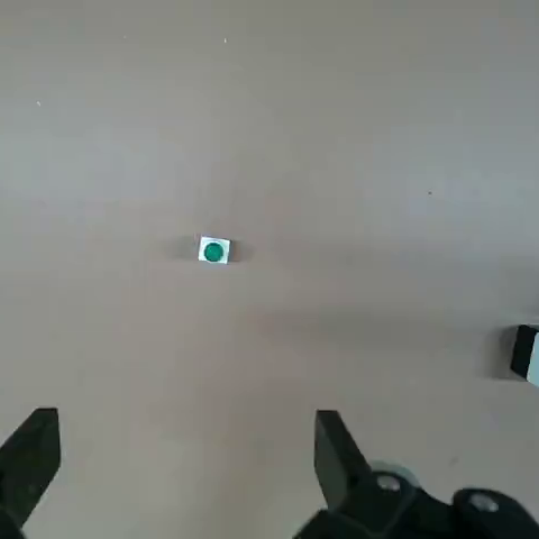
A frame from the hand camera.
The green switch @ (213, 249): nearer than 20 cm to the end effector's fingertips?
no
